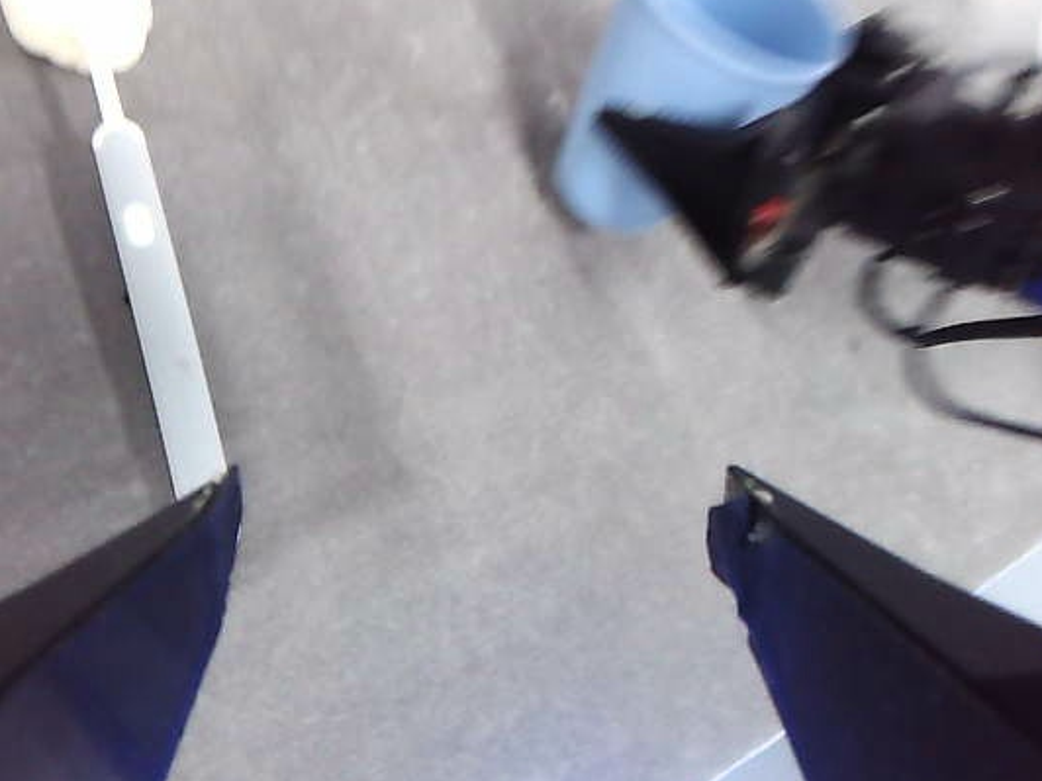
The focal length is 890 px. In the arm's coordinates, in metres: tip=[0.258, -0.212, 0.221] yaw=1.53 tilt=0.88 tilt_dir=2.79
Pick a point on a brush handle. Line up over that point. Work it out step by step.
Brush handle: pixel (151, 282)
Where the gripper would land: (269, 679)
Gap right in the picture ≈ -0.059 m
Gap up in the picture ≈ 0.132 m
Picture right, in the arm's axes = (cos(yaw), sin(yaw)) = (cos(1.53), sin(1.53)) = (0.041, 0.999)
Picture up, in the arm's axes = (-sin(yaw), cos(yaw)) = (-0.999, 0.041)
Move = gap right × picture right + gap up × picture up = -0.059 × (0.041, 0.999) + 0.132 × (-0.999, 0.041) = (-0.134, -0.054) m
Goal = tip + move = (0.258, -0.212) + (-0.134, -0.054) = (0.124, -0.266) m
Distance to move = √((-0.134)² + (-0.054)²) = 0.144 m
Lined up before the move (within 0.02 m)? 0.144 ≥ 0.02, so no
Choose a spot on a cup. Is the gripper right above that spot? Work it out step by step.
Cup: pixel (702, 44)
Where the gripper would land: (269, 679)
Gap right in the picture ≈ 0.112 m
Gap up in the picture ≈ 0.200 m
Picture right, in the arm's axes = (cos(yaw), sin(yaw)) = (cos(1.53), sin(1.53)) = (0.041, 0.999)
Picture up, in the arm's axes = (-sin(yaw), cos(yaw)) = (-0.999, 0.041)
Move = gap right × picture right + gap up × picture up = 0.112 × (0.041, 0.999) + 0.200 × (-0.999, 0.041) = (-0.195, 0.120) m
Goal = tip + move = (0.258, -0.212) + (-0.195, 0.120) = (0.063, -0.092) m
Distance to move = √((-0.195)² + 0.120²) = 0.229 m
Lined up (within 0.02 m)? 0.229 ≥ 0.02, so no
